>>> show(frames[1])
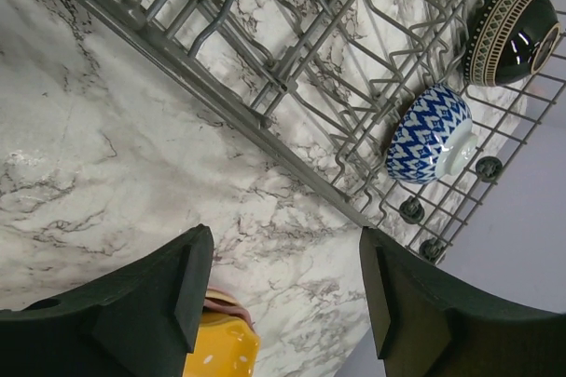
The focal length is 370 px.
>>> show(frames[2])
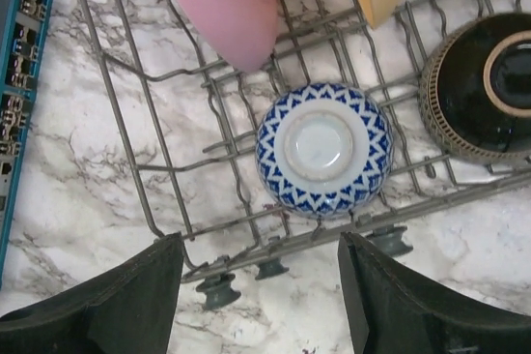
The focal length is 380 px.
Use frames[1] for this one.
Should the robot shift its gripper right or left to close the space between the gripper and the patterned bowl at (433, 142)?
right

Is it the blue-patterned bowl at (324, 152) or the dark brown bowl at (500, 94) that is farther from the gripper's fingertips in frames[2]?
the dark brown bowl

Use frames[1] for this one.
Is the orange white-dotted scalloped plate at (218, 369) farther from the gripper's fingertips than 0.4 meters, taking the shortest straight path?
no

